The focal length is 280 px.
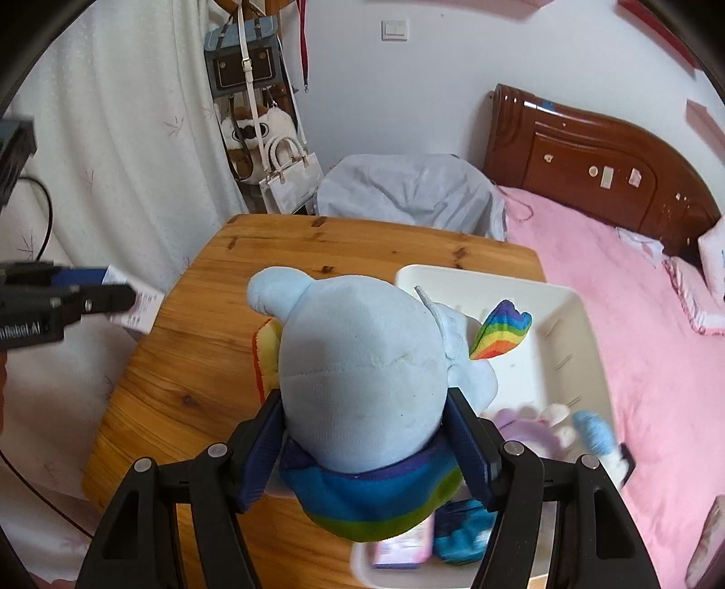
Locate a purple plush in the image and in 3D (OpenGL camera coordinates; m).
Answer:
(526,431), at (0.146, -0.102, -0.211)

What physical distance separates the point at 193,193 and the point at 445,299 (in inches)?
21.71

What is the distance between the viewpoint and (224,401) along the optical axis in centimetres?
30.2

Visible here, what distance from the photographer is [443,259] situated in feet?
1.460

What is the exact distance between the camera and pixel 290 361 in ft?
0.328

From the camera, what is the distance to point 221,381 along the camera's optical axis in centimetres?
31.8

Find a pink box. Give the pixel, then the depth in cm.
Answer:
(403,551), 15.9 cm

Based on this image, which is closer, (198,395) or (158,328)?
(198,395)

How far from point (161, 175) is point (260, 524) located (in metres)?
0.611

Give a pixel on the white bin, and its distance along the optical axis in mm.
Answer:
[567, 326], 301 mm

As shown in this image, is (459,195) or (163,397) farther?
(459,195)

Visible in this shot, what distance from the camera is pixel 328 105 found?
0.822 meters

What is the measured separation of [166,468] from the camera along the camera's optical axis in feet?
0.205

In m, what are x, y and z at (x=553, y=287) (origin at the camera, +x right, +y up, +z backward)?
(0.232, 0.040, -0.289)

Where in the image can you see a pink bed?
(635, 317)

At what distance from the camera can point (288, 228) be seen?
0.513 meters

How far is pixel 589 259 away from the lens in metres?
0.625

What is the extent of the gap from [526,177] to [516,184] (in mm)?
48

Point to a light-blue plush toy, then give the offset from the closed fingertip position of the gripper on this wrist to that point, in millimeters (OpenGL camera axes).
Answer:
(363, 376), offset (-2, 18, 40)

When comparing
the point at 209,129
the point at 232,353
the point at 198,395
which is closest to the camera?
the point at 198,395

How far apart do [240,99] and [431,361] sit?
2.893 feet

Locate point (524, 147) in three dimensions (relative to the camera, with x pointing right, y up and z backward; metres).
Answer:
(0.527, 0.575, -0.689)
